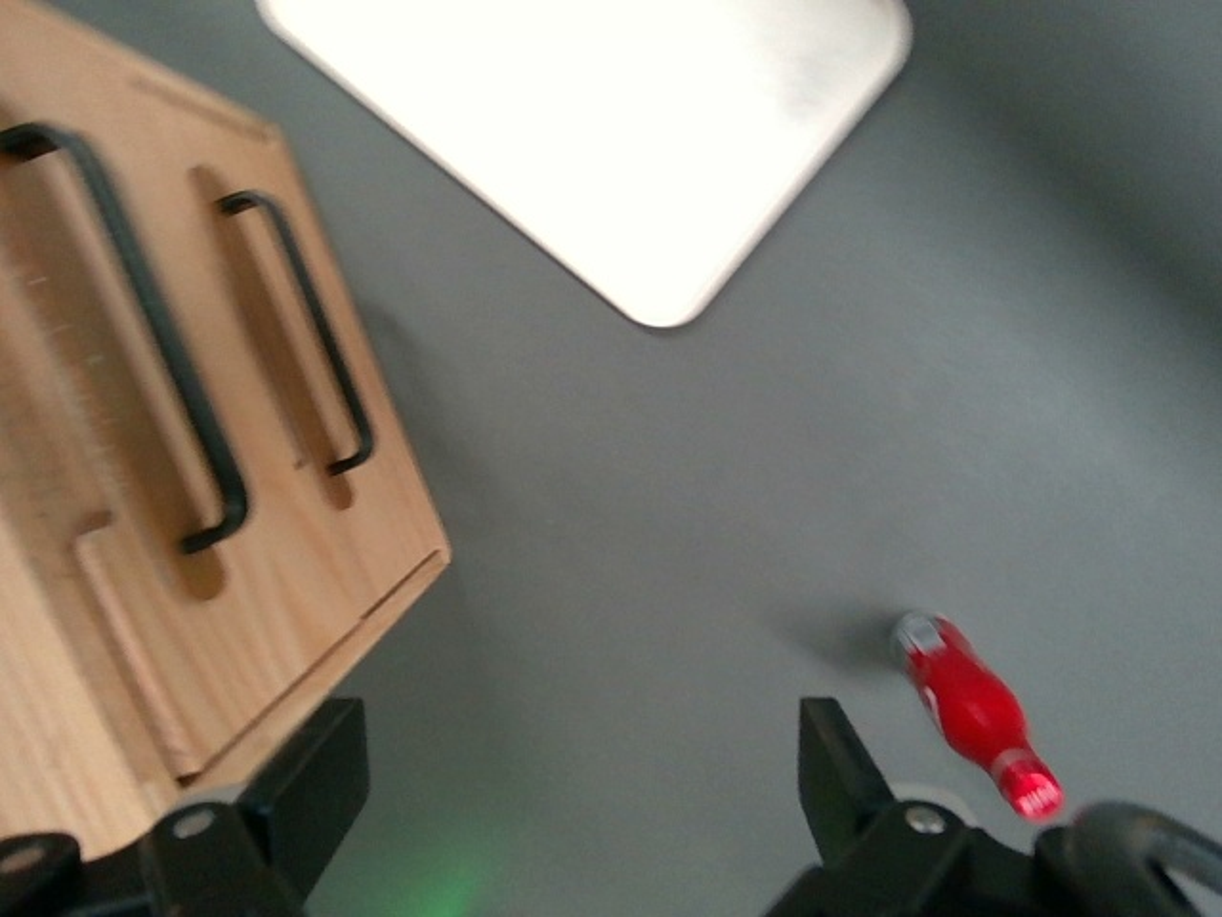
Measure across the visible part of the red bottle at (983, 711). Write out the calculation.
Real size ≈ 5.2 cm
Endpoints: (947, 742), (1009, 690)
Size in pixels = √((1009 - 947)² + (742 - 690)²) = 81 px
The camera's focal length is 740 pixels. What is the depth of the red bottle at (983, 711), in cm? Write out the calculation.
Depth = focal length · real size / size in pixels = 740 · 5.2 / 81 = 47.5 cm
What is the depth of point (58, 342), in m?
0.264
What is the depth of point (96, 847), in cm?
25.1
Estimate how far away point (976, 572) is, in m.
0.553
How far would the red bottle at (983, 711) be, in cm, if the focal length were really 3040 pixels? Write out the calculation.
Depth = focal length · real size / size in pixels = 3040 · 5.2 / 81 = 195.2 cm
